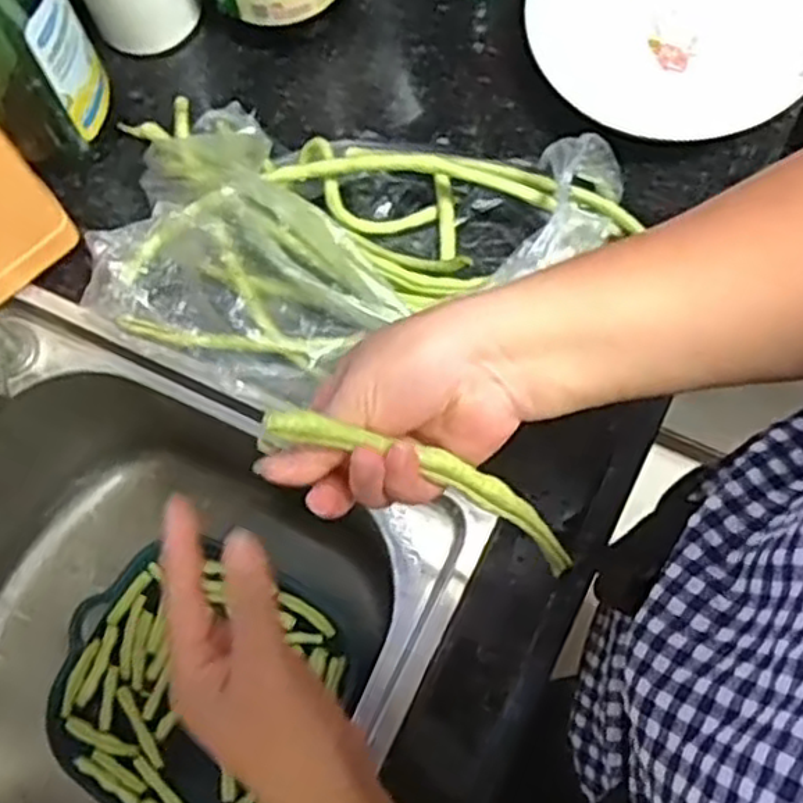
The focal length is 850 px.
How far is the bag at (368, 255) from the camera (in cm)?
54.8
